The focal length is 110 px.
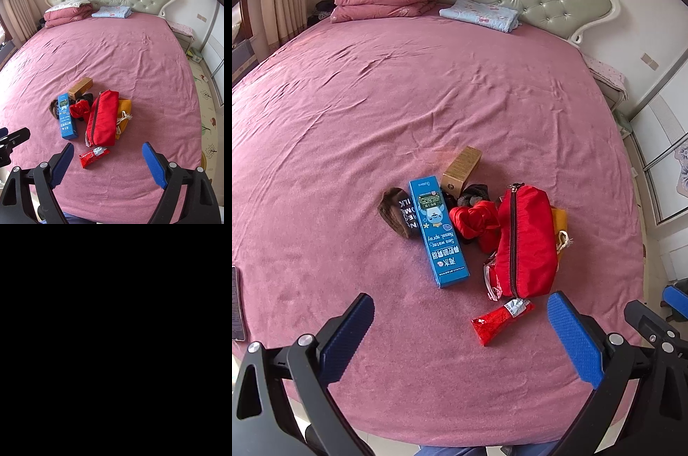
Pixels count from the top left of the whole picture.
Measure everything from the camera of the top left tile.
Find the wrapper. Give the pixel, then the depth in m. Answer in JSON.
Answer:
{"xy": [94, 155], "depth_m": 0.308}

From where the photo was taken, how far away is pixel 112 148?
33.8 centimetres

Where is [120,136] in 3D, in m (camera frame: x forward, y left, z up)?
(0.355, -0.031, -0.083)

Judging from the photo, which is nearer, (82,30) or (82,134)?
(82,134)

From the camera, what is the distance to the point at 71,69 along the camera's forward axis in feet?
1.654

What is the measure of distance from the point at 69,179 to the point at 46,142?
170 millimetres

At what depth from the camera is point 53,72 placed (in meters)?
0.512

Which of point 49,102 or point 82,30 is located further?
point 82,30

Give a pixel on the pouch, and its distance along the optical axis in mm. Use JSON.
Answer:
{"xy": [103, 118], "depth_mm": 315}

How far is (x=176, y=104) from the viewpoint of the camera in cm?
40.4

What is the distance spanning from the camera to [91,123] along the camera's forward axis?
12.92 inches

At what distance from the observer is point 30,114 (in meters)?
0.405

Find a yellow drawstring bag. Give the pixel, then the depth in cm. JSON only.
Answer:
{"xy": [123, 112], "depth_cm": 31.8}

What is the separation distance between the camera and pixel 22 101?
17.32 inches

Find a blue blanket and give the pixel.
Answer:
(111, 12)

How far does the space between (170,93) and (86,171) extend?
0.470m

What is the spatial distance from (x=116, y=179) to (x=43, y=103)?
44.5 centimetres

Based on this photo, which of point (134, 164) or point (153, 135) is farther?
point (153, 135)

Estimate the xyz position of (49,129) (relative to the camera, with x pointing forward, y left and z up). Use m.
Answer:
(0.373, 0.254, -0.072)

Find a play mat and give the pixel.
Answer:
[206, 107]

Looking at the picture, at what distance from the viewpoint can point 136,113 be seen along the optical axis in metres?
0.391

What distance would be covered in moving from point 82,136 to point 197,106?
0.558 meters
